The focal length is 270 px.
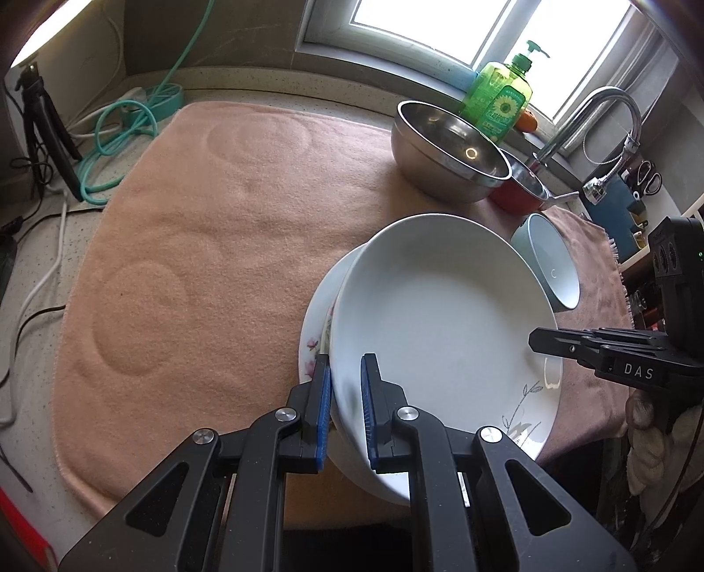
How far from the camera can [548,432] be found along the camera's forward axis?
0.435 ft

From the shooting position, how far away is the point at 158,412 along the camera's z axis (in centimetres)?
12.8

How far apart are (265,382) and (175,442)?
0.074 m

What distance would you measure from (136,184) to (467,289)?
301mm

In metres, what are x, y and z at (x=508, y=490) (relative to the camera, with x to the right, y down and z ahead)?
(0.040, 0.049, 0.045)

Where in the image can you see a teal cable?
(119, 131)

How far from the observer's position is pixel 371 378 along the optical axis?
0.329 ft

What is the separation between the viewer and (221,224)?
0.635 ft

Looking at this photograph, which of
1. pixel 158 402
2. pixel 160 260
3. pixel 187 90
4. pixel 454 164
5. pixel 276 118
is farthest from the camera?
pixel 187 90

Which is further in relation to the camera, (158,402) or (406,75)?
(406,75)

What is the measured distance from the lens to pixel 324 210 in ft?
0.737

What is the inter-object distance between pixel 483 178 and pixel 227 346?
0.822ft

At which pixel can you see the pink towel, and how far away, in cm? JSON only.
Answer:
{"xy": [219, 229], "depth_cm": 19.2}

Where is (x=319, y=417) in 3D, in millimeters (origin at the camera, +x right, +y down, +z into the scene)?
(-9, 40, 80)

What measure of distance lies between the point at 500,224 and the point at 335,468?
32.3 centimetres

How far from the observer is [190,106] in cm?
24.3

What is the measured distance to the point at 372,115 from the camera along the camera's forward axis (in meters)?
0.407

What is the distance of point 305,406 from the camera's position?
0.084 m

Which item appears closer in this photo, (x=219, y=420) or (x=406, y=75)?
(x=219, y=420)
